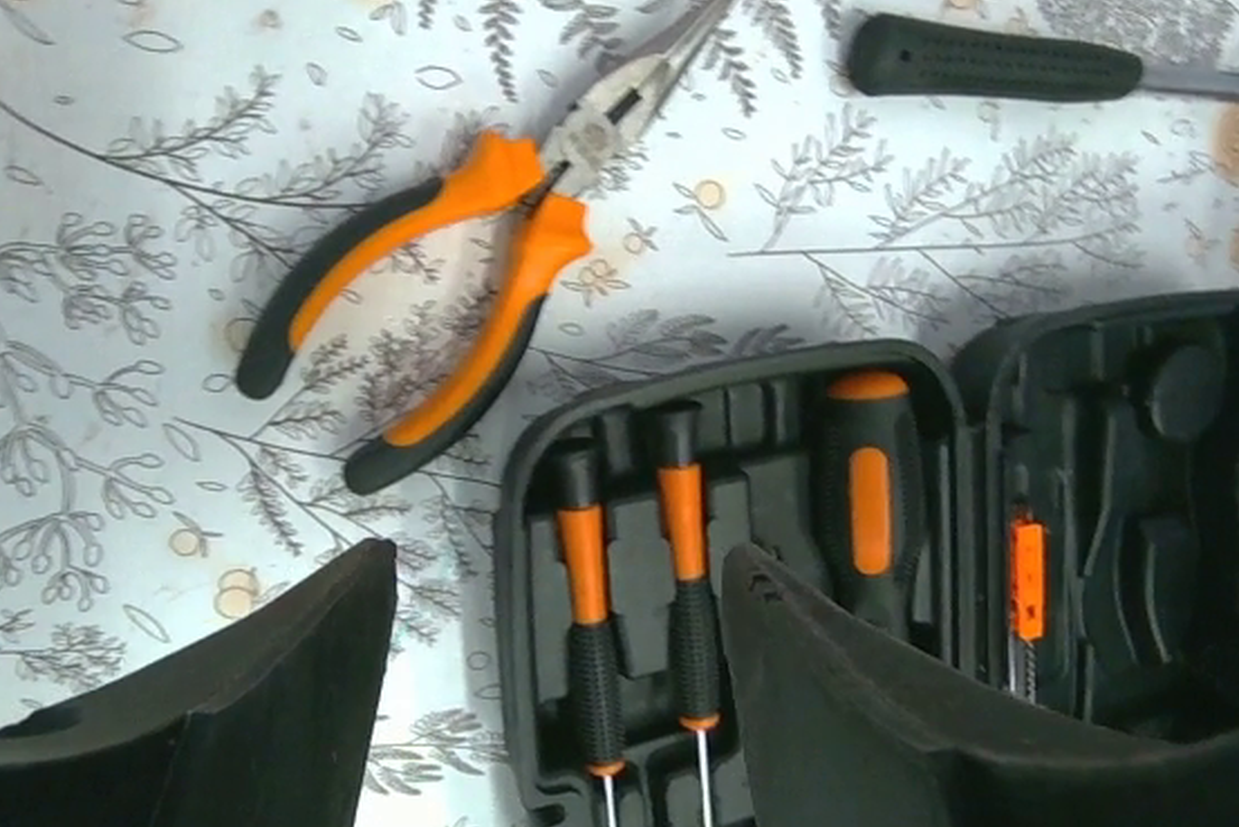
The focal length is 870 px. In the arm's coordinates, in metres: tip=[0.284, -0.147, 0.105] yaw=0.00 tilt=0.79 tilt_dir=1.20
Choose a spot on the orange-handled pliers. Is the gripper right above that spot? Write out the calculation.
Orange-handled pliers: at (509, 171)
Where the gripper would land: (440, 468)
Offset right in the image ≈ 0.015 m
Offset up in the image ≈ 0.077 m
Image right, in the arm's axes = (cos(yaw), sin(yaw)) = (cos(0.00), sin(0.00)) = (1.000, 0.000)
Image up, in the arm's axes = (-sin(yaw), cos(yaw)) = (0.000, 1.000)
Move = offset right * image right + offset up * image up = 0.015 * (1.000, 0.000) + 0.077 * (0.000, 1.000) = (0.015, 0.077) m
Goal = tip + move = (0.284, -0.147) + (0.015, 0.077) = (0.299, -0.070) m
Length of the move = sqrt(0.015^2 + 0.077^2) = 0.078 m
Lined up (within 0.02 m)? 0.078 >= 0.02, so no
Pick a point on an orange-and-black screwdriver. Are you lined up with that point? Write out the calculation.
Orange-and-black screwdriver: at (579, 489)
Where the gripper would land: (440, 468)
Offset right in the image ≈ 0.030 m
Offset up in the image ≈ -0.002 m
Image right, in the arm's axes = (cos(yaw), sin(yaw)) = (cos(0.00), sin(0.00)) = (1.000, 0.000)
Image up, in the arm's axes = (-sin(yaw), cos(yaw)) = (0.000, 1.000)
Move = offset right * image right + offset up * image up = 0.030 * (1.000, 0.000) + (-0.002) * (0.000, 1.000) = (0.030, -0.002) m
Goal = tip + move = (0.284, -0.147) + (0.030, -0.002) = (0.314, -0.149) m
Length of the move = sqrt(0.030^2 + (-0.002)^2) = 0.030 m
Lined up (within 0.02 m)? 0.030 >= 0.02, so no
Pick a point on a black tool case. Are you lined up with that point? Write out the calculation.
Black tool case: at (1121, 426)
Where the gripper would land: (440, 468)
Offset right in the image ≈ 0.230 m
Offset up in the image ≈ 0.005 m
Image right, in the arm's axes = (cos(yaw), sin(yaw)) = (cos(0.00), sin(0.00)) = (1.000, 0.000)
Image up, in the arm's axes = (-sin(yaw), cos(yaw)) = (0.000, 1.000)
Move = offset right * image right + offset up * image up = 0.230 * (1.000, 0.000) + 0.005 * (0.000, 1.000) = (0.230, 0.005) m
Goal = tip + move = (0.284, -0.147) + (0.230, 0.005) = (0.514, -0.142) m
Length of the move = sqrt(0.230^2 + 0.005^2) = 0.230 m
Lined up (within 0.02 m)? 0.230 >= 0.02, so no
